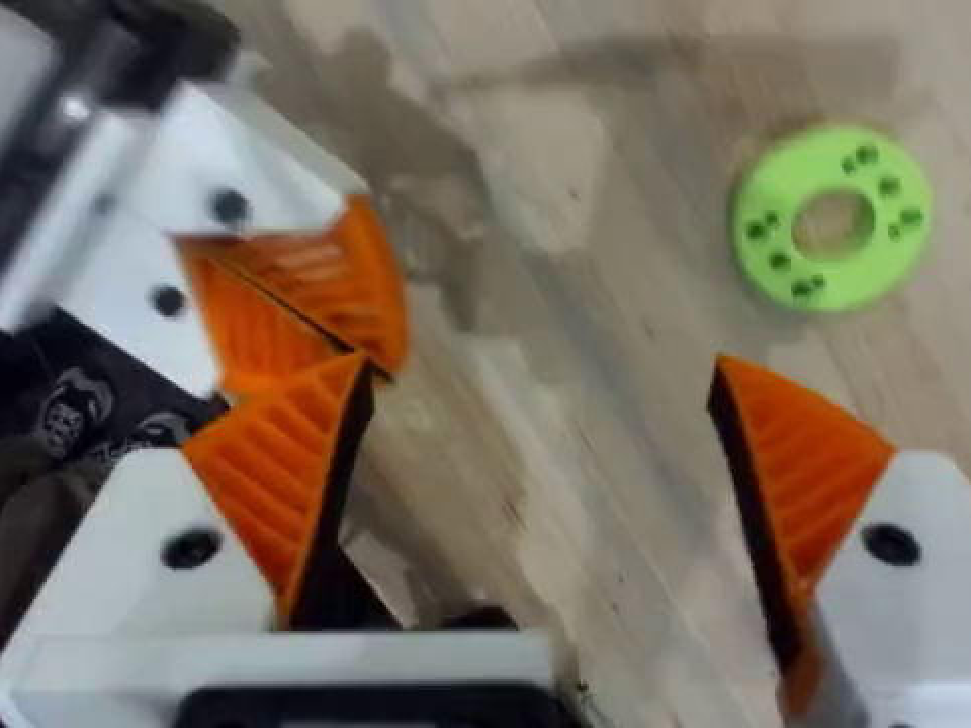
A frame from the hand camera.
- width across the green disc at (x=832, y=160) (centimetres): 9
